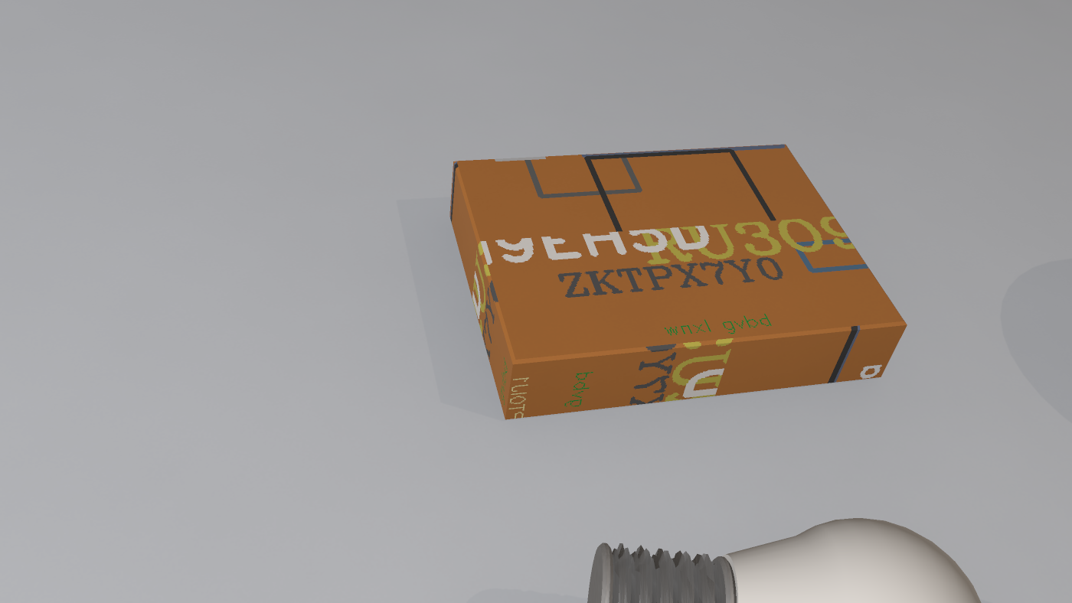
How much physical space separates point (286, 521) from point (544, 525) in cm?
6.0

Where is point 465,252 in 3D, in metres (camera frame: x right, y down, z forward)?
(-0.021, -0.015, 0.305)

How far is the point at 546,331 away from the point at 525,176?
0.212 feet

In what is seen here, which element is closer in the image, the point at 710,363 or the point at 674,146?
the point at 710,363

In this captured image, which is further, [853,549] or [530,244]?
[530,244]

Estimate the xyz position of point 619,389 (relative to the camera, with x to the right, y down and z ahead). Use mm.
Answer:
(22, 23, 272)

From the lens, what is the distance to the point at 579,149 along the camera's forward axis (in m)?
0.362

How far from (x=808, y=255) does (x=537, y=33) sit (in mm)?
171

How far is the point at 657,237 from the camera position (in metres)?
0.295

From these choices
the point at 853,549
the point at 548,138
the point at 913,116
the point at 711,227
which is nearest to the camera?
the point at 853,549

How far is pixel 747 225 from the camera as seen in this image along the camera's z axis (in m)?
0.304

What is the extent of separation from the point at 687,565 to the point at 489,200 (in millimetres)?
131

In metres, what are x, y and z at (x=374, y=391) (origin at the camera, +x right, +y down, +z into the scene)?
(-0.042, 0.024, 0.273)

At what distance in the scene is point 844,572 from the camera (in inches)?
7.70

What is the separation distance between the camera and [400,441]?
0.262m

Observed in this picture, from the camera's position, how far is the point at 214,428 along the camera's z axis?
258mm

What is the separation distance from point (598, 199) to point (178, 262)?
123mm

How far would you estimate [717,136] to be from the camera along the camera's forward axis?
1.237 feet

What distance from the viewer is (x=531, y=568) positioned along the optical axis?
240 mm

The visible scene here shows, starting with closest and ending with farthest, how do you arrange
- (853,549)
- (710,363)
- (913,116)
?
(853,549), (710,363), (913,116)

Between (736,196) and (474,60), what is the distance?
13.3 centimetres

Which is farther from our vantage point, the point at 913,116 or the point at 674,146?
the point at 913,116

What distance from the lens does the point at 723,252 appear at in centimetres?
29.4
